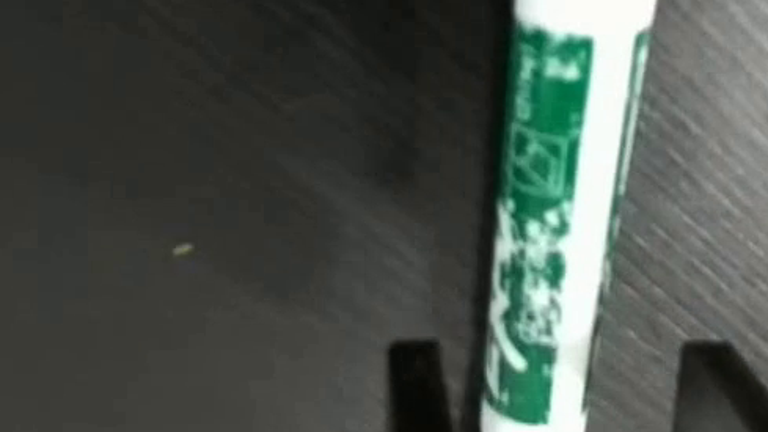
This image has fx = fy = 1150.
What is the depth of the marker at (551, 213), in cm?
16.7
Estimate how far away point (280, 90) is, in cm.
16.9
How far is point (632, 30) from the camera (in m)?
0.149
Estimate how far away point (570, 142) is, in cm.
15.6
